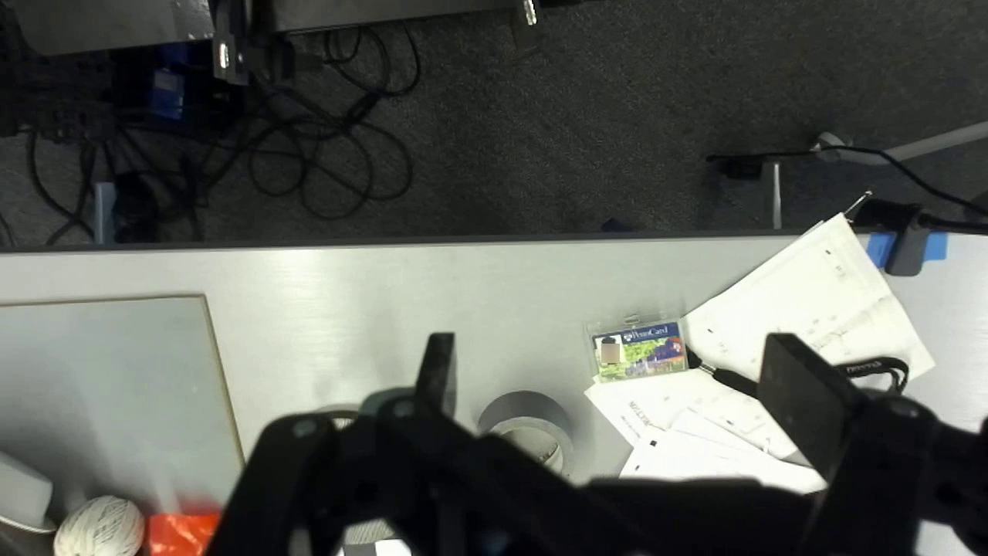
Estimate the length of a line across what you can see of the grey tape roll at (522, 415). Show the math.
Actual size ≈ 9.1 cm
Opposite edges: (491, 402), (572, 445)
Size in the image = sqrt((572 - 491)^2 + (445 - 402)^2) = 92 px
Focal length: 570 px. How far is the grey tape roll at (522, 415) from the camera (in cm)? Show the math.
Depth = focal length * actual size / size in the image = 570 * 9.1 / 92 = 56.4 cm
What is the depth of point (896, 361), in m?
0.566
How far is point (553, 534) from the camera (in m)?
0.075
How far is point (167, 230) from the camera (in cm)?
134.2
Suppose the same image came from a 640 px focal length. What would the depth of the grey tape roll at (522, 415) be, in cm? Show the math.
Depth = focal length * actual size / size in the image = 640 * 9.1 / 92 = 63.3 cm
